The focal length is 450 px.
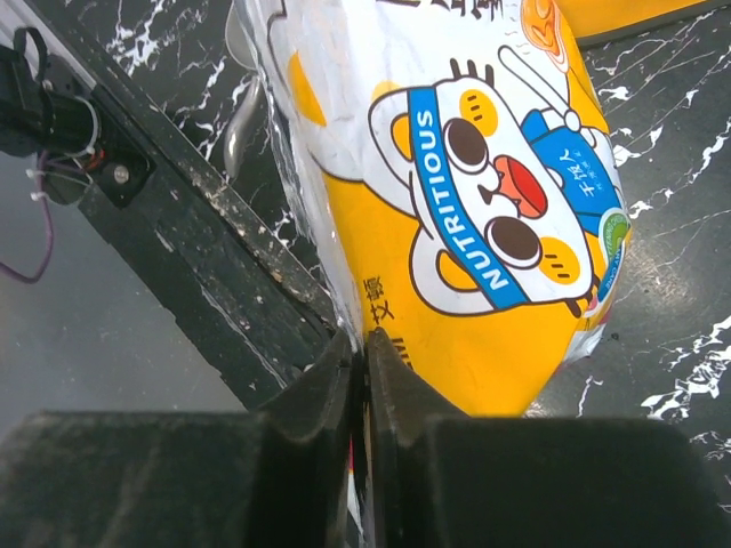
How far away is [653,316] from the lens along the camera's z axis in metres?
0.345

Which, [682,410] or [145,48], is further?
[145,48]

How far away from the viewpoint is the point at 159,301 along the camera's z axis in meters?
0.498

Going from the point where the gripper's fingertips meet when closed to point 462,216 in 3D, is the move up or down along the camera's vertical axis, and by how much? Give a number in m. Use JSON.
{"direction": "up", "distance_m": 0.044}

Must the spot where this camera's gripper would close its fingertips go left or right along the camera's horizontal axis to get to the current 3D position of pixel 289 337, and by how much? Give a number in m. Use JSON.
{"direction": "left", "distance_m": 0.076}

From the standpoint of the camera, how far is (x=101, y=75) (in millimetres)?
500

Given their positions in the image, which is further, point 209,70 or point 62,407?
point 62,407

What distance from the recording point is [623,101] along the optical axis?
1.116ft

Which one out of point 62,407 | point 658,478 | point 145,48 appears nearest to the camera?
point 658,478

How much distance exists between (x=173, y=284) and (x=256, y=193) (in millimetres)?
143

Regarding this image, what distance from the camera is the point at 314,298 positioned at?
17.35 inches

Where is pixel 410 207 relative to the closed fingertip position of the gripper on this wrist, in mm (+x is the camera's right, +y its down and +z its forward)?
(18, -47, 20)

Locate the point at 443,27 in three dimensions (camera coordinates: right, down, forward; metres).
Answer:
(0.034, -0.110, 0.195)

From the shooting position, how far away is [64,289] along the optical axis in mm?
543

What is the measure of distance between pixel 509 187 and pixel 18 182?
61.8cm

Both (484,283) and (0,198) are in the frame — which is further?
(0,198)

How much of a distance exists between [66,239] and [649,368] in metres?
0.624

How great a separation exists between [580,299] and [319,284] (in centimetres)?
27.9

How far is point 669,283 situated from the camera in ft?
1.115

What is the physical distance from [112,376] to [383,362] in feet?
1.738

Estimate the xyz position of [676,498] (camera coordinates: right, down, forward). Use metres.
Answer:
(0.021, 0.015, 0.030)

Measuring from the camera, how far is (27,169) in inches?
21.42

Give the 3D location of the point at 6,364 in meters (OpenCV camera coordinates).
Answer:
(-0.478, 0.115, 0.588)

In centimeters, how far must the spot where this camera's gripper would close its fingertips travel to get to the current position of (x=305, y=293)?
30.0

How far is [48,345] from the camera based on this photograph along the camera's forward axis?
1.838 ft

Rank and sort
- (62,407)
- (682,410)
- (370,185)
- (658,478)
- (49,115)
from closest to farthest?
(658,478), (370,185), (682,410), (49,115), (62,407)

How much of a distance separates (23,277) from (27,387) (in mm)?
145
